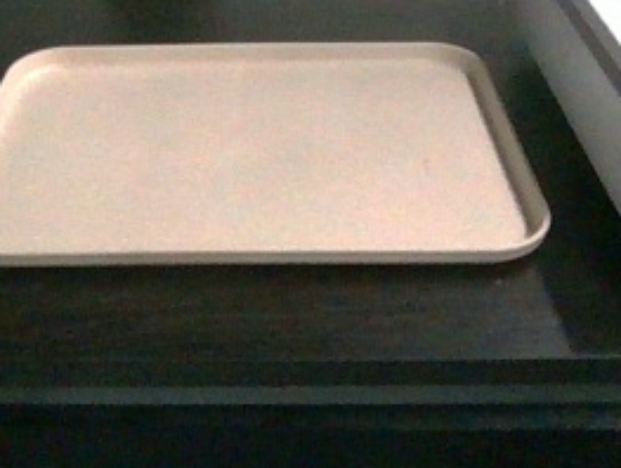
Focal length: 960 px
Query: What is the distance between the camera and pixel (x=567, y=126)?
(1) 54.6 centimetres
(2) 82.1 centimetres
Result: 1
Query: Who's farther from the camera here, pixel (x=605, y=244) or pixel (x=157, y=135)?
(1) pixel (x=605, y=244)
(2) pixel (x=157, y=135)
Result: 2
Query: What is the depth value of pixel (x=617, y=268)?
(1) 66.8 centimetres
(2) 44.5 centimetres
Result: 2
Query: Work out how much farther pixel (x=86, y=8) lies from the camera than pixel (x=223, y=327) does.
(1) 27.4 centimetres
(2) 12.1 centimetres
(3) 18.2 centimetres
Result: 1
Query: the depth at pixel (x=501, y=452)?
(1) 42.7 centimetres
(2) 17.4 centimetres
(3) 27.3 centimetres
(4) 66.8 centimetres
Result: 1
